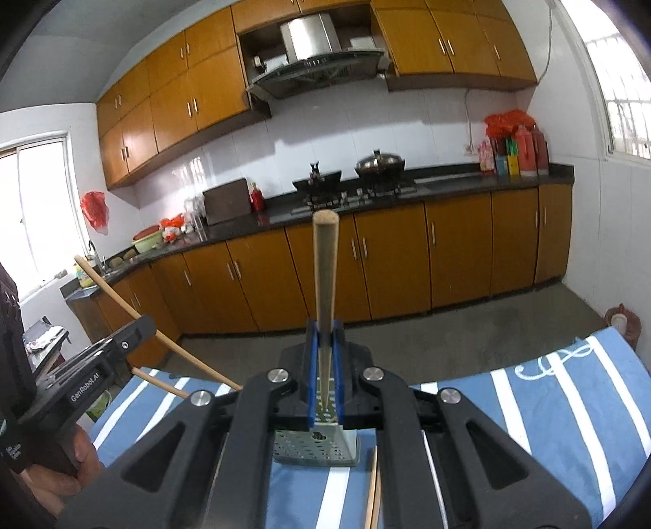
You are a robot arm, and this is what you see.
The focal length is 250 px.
the point at (x=252, y=154) depth from viewpoint = 1.72 meters.
depth at the point at (x=348, y=172) = 1.69 meters.
more distant of the point at (x=433, y=374) / the point at (x=234, y=169) = The point at (x=234, y=169).
Euclidean distance the point at (x=252, y=154) to the point at (x=433, y=374) = 1.87 meters.
the point at (x=227, y=127) depth value = 1.48 meters.
